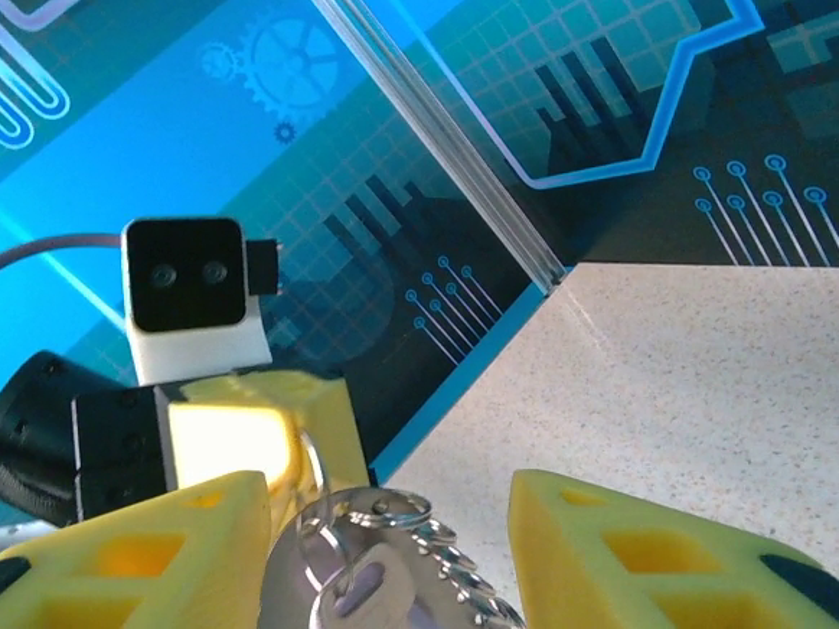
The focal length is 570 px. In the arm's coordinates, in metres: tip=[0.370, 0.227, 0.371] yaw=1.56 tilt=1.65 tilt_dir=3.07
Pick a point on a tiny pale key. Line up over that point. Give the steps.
Tiny pale key: at (361, 589)
Spot straight below the gripper: below the image
Offset right in the image ≈ -0.030 m
Offset up in the image ≈ 0.019 m
Image right, in the arm's axes = (cos(yaw), sin(yaw)) = (cos(1.56), sin(1.56)) = (0.011, 1.000)
Image up, in the arm's axes = (-sin(yaw), cos(yaw)) = (-1.000, 0.011)
Move = offset right × image right + offset up × image up = -0.030 × (0.011, 1.000) + 0.019 × (-1.000, 0.011) = (-0.019, -0.030) m
Goal = tip + move = (0.370, 0.227) + (-0.019, -0.030) = (0.351, 0.197) m
Length of the move = √((-0.019)² + (-0.030)²) = 0.036 m
Already lined up (within 0.02 m)? 0.036 ≥ 0.02, so no
